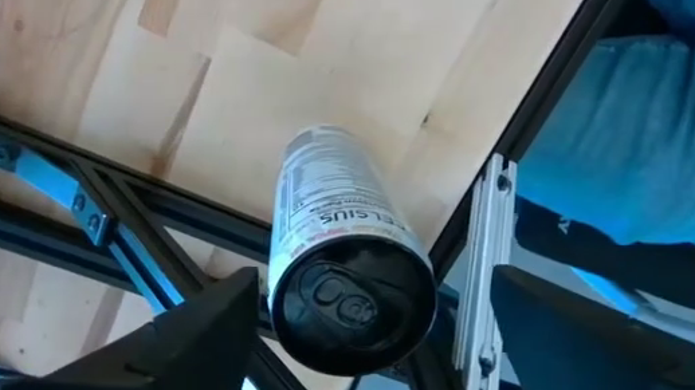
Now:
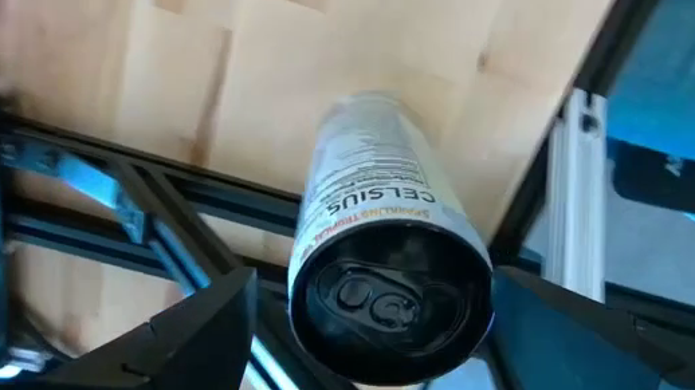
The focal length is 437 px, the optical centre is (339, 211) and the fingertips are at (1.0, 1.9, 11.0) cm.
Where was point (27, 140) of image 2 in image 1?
out of view
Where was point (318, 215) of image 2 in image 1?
[310, 222]
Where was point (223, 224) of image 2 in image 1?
[178, 235]
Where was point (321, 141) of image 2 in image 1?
[296, 164]
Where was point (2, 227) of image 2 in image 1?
out of view
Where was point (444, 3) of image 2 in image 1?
[403, 63]
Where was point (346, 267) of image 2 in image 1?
[327, 268]
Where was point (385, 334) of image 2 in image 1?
[345, 329]
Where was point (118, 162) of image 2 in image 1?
[79, 164]
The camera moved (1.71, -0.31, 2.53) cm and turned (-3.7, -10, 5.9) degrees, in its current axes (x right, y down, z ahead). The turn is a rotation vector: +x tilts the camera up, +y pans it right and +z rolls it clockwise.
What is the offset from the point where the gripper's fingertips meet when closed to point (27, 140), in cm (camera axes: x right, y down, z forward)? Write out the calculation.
Same point in image 1: out of view, so can't triangulate
Depth by eye: about 23.5 cm
Right of the camera: about -17.0 cm
Down from the camera: about -3.9 cm
Offset = (right, down, depth) - fingertips = (-17.0, -3.9, 23.5) - (1.0, 1.9, 11.0) = (-18.0, -5.8, 12.5) cm
Between the fingers? no
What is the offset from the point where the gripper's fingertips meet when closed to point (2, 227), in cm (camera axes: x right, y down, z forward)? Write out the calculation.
Same point in image 1: out of view, so can't triangulate
Depth by eye: about 26.1 cm
Right of the camera: about -20.5 cm
Down from the camera: about 0.9 cm
Offset = (right, down, depth) - fingertips = (-20.5, 0.9, 26.1) - (1.0, 1.9, 11.0) = (-21.5, -1.0, 15.1) cm
Between the fingers? no
